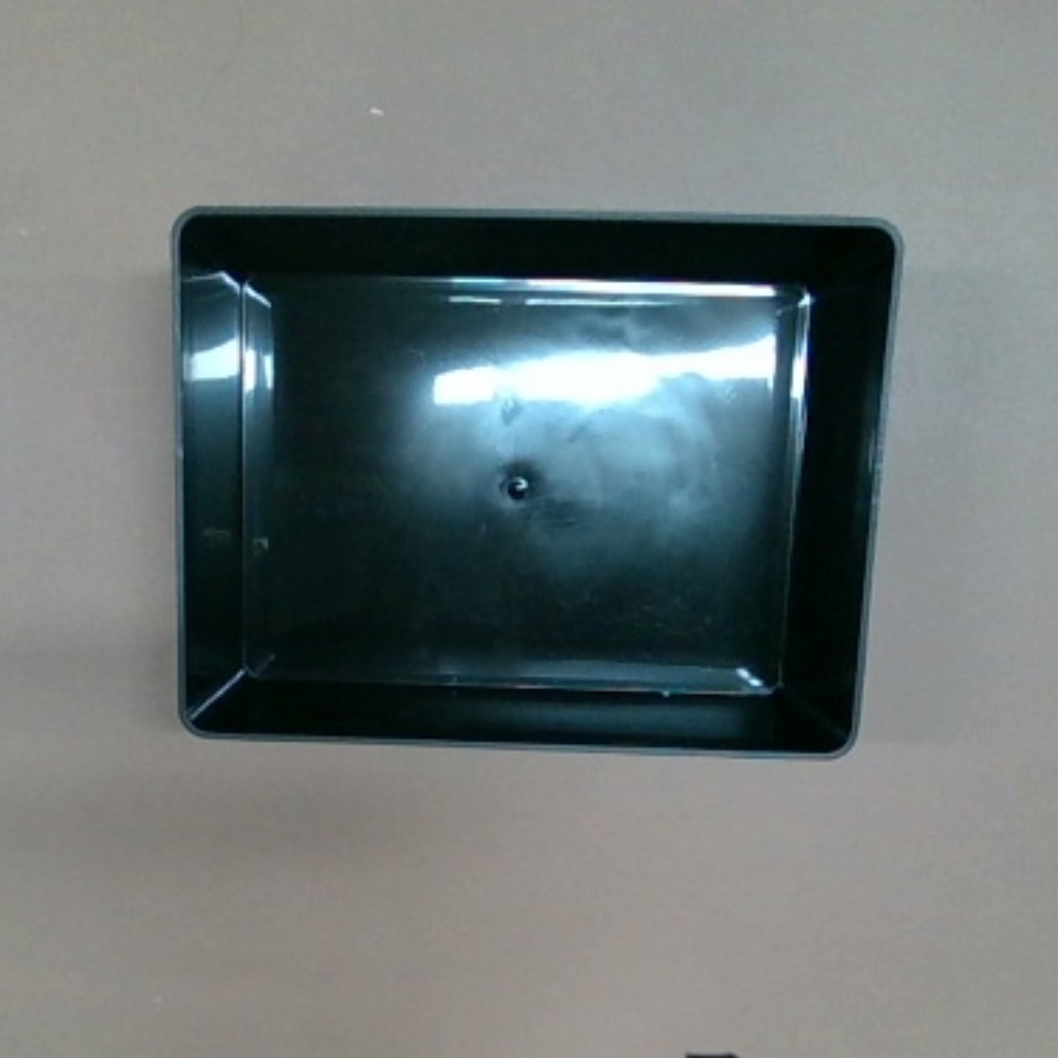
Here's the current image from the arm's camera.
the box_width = 13.2 inches.
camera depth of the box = 20.5 inches.
